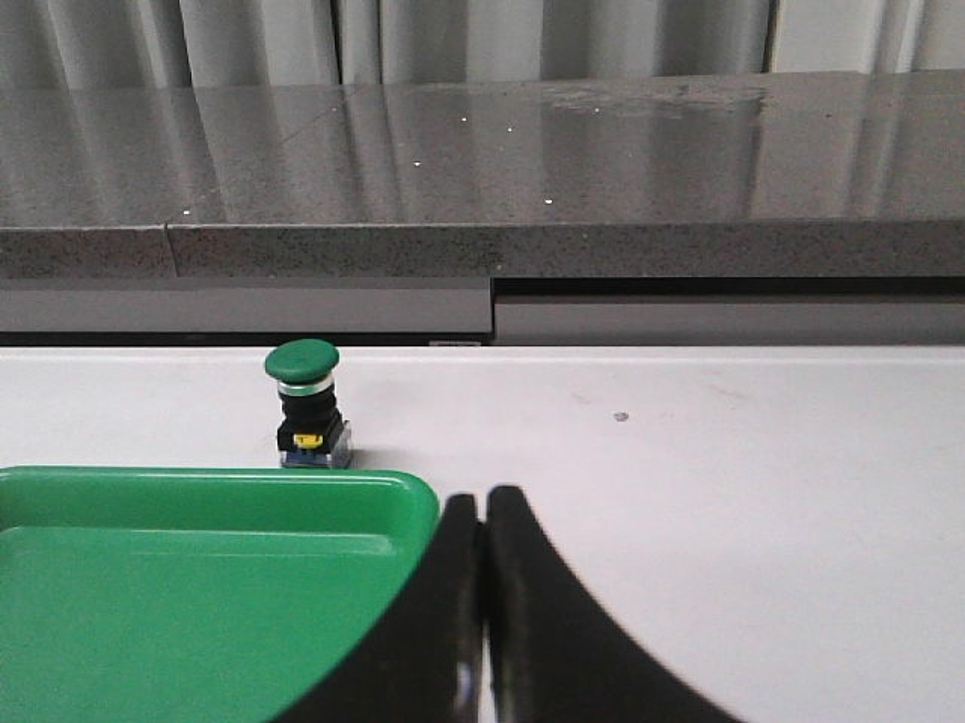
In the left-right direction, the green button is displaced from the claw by 4 inches left.
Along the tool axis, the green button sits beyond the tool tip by 10 inches.
